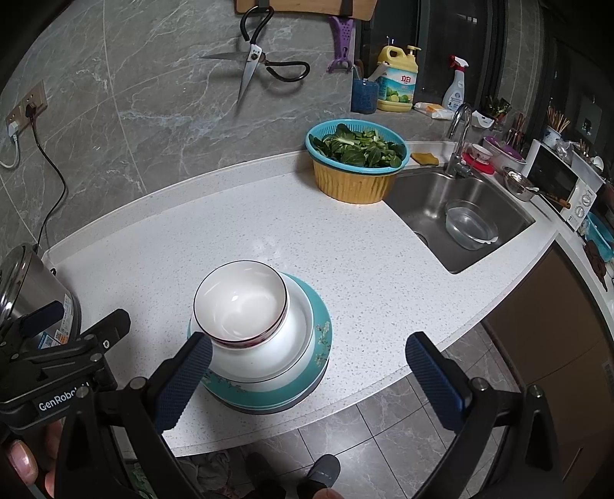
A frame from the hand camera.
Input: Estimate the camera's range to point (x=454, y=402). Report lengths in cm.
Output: 6.1 cm
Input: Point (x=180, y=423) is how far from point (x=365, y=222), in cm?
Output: 53.9 cm
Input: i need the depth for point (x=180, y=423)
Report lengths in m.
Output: 0.256 m
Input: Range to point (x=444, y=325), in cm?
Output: 36.0 cm
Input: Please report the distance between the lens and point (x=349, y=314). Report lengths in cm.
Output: 37.8 cm
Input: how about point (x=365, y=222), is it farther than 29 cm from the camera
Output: yes
